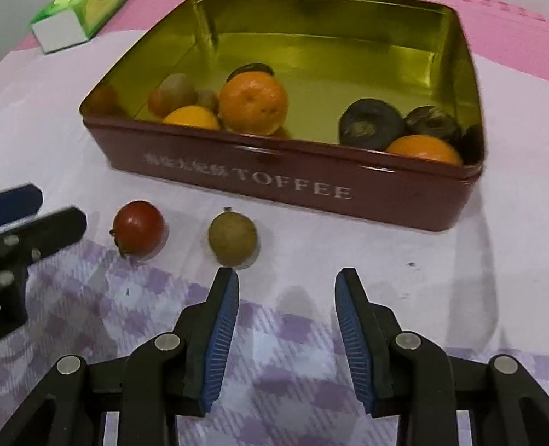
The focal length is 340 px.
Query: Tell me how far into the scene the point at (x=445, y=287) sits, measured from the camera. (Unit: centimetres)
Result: 14.7 cm.
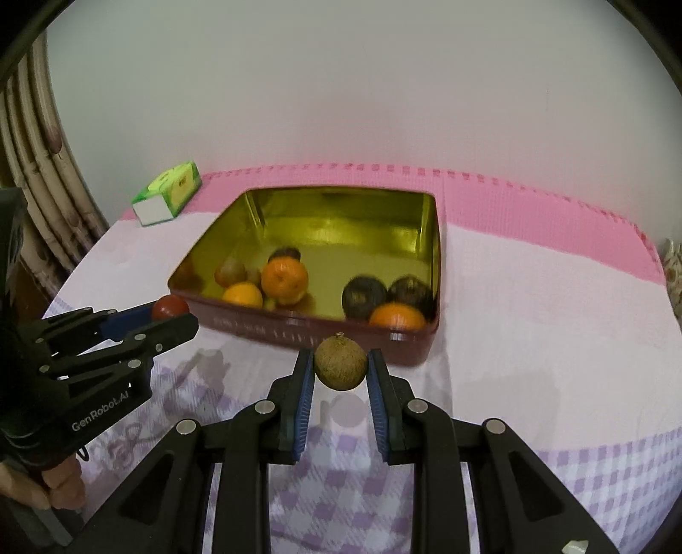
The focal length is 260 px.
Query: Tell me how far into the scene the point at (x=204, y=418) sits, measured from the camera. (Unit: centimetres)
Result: 17.3 cm.
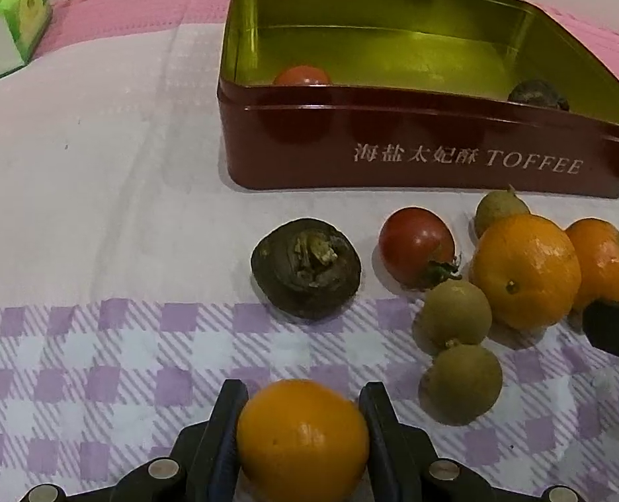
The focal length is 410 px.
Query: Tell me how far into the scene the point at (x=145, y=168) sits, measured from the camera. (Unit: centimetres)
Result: 18.2 cm.
